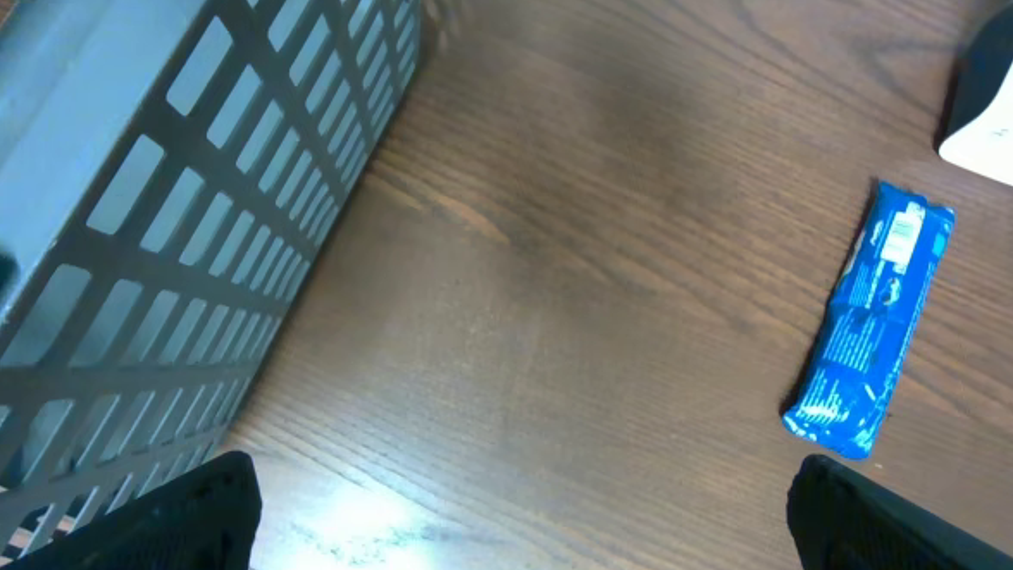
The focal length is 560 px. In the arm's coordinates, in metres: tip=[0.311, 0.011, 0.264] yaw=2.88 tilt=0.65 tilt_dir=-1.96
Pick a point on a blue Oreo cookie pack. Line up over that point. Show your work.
Blue Oreo cookie pack: pixel (874, 309)
Spot straight below the gripper: (475, 417)
Offset right in the image ≈ 0.263 m
Offset up in the image ≈ 0.074 m
Image right, in the arm's axes = (cos(yaw), sin(yaw)) = (cos(2.88), sin(2.88)) = (-0.966, 0.259)
Image up, in the arm's axes = (-sin(yaw), cos(yaw)) = (-0.259, -0.966)
Move = offset right * image right + offset up * image up = 0.263 * (-0.966, 0.259) + 0.074 * (-0.259, -0.966) = (-0.273, -0.003) m
Target = tip + move = (0.311, 0.011) + (-0.273, -0.003) = (0.038, 0.008) m
Distance to move = sqrt((-0.273)^2 + (-0.003)^2) = 0.273 m
Lined up to begin with (within 0.02 m)? 0.273 >= 0.02, so no
